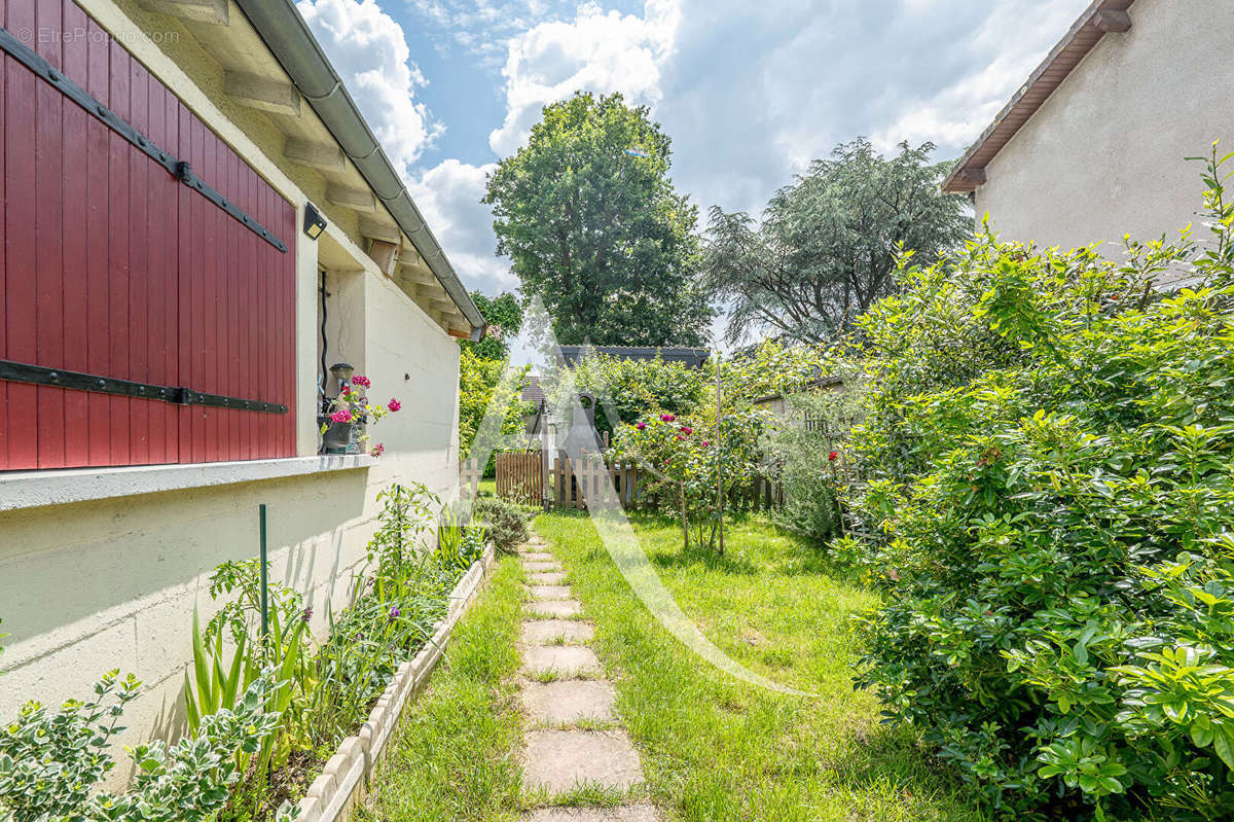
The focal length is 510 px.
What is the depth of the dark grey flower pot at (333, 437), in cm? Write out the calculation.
Edges: (325, 415), (325, 454)
Physical size ≈ 22.7 cm
Size in the image = 454 - 415 = 39 px
Distance = focal length × physical size / size in the image = 510 × 22.7 / 39 = 296.8 cm
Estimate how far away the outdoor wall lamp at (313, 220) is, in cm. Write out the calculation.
Edges: (310, 201), (310, 238)
Physical size ≈ 20.0 cm
Size in the image = 238 - 201 = 37 px
Distance = focal length × physical size / size in the image = 510 × 20.0 / 37 = 275.7 cm
